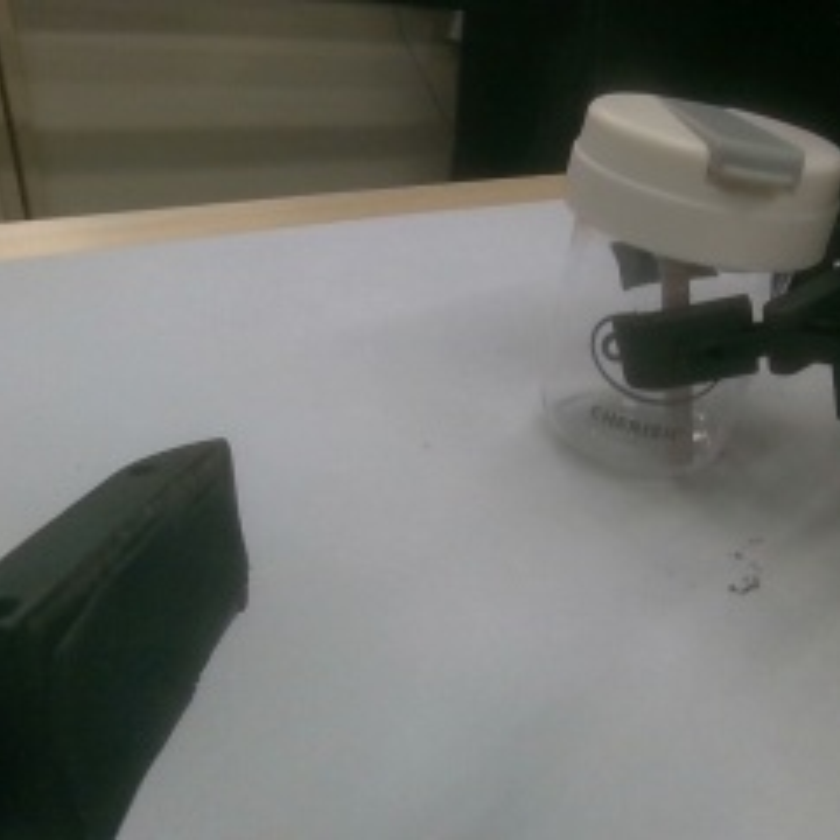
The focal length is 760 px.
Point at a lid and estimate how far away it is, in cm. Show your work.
Pixel: (701, 166)
Edges: (568, 161), (837, 210)
Span in the image = sqrt((837 - 568)^2 + (210 - 161)^2) = 273 px
True span ≈ 7.7 cm
Distance = focal length * true span / span in the image = 760 * 7.7 / 273 = 21.4 cm
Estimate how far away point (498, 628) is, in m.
0.20
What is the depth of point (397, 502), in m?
0.24
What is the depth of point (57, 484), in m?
0.22
